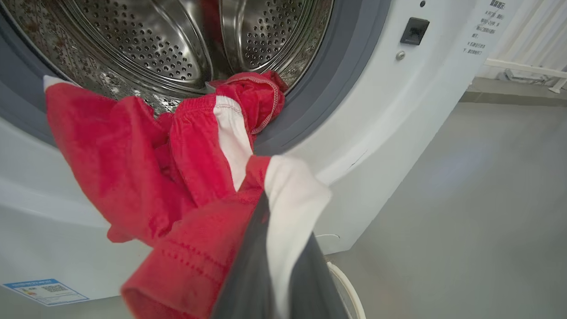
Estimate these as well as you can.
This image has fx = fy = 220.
Estimate the real-world distance between the point at (276, 143) and the point at (448, 197). (in centimeters) Reply in plain English. The 3D distance between the point at (276, 143) and the point at (448, 197) comes to 69 centimetres.
What's the depth of the point at (113, 205) in this frame (centimeters)? Reply in plain English. The scene depth at the point at (113, 205) is 14 centimetres.
camera to the point at (397, 11) distance pls
(in centimeters) Reply in plain English. From the viewpoint of this photo, the point at (397, 11) is 17 centimetres away.
Which one's nearer, the point at (355, 38) or the point at (127, 167)? Reply in plain English. Between the point at (355, 38) and the point at (127, 167), the one more in the foreground is the point at (127, 167).
Q: distance between the point at (355, 38) and the point at (341, 216) (centimeters)? Reply in plain English. The straight-line distance between the point at (355, 38) and the point at (341, 216) is 29 centimetres.
